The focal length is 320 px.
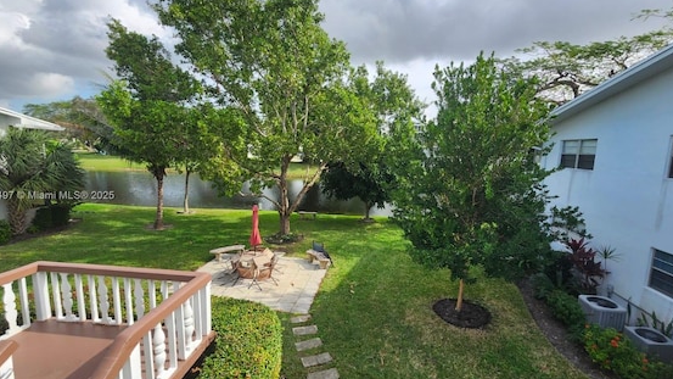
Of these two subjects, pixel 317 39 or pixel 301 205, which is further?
pixel 301 205

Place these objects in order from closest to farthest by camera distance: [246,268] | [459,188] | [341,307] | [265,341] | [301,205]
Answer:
[265,341] < [459,188] < [341,307] < [246,268] < [301,205]

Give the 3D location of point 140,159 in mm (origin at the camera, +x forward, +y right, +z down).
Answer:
(13506, -8087, -1251)

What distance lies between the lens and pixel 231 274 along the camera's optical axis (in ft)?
30.1

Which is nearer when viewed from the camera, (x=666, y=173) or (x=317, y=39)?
(x=666, y=173)

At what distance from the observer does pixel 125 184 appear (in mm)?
34071

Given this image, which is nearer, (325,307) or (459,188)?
(459,188)

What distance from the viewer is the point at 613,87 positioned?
7.24 metres

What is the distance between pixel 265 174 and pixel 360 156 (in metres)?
3.61

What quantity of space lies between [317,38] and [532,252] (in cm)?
920

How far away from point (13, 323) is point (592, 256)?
1109 centimetres

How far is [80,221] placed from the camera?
49.8ft

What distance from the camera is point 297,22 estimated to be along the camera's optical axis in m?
10.8

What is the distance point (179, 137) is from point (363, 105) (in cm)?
654

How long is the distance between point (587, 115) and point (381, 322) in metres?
8.09

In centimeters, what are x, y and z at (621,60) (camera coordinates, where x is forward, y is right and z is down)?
(1781, 1641, -742)

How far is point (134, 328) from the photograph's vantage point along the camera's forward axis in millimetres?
2948

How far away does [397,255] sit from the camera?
1110 centimetres

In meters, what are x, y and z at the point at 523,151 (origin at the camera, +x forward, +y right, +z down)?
(5.68, 3.43, -0.69)

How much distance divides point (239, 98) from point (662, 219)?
38.7ft

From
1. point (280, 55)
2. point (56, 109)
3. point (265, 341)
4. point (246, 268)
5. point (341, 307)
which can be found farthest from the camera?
point (56, 109)

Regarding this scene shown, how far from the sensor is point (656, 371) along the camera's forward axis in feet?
15.9

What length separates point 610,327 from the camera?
6212 millimetres
